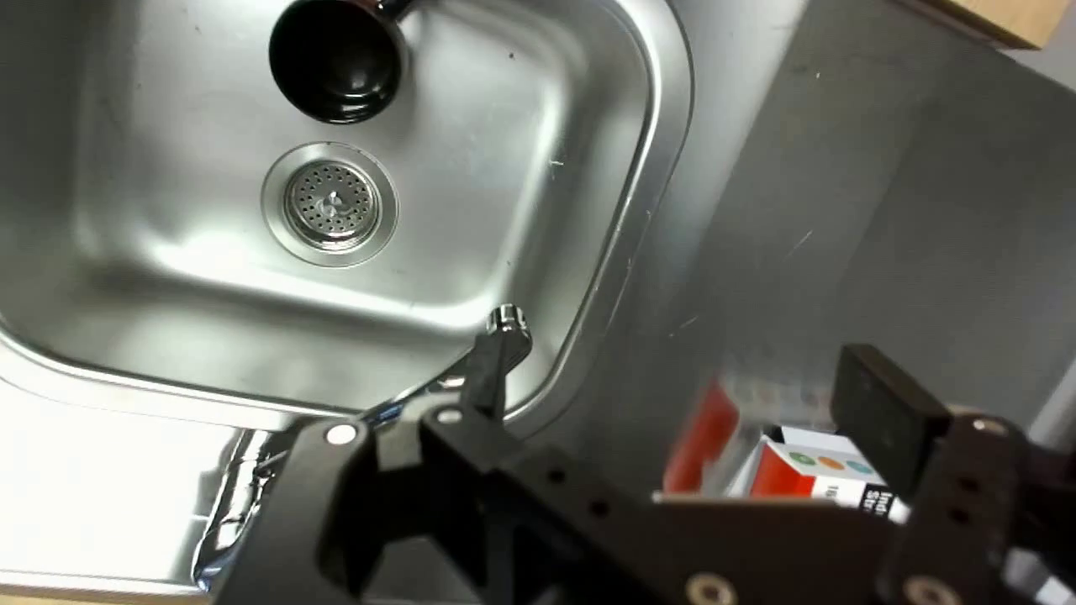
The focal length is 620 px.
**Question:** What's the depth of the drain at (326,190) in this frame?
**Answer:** It's about 56.4 cm away.

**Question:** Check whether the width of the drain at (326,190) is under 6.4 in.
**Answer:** Yep.

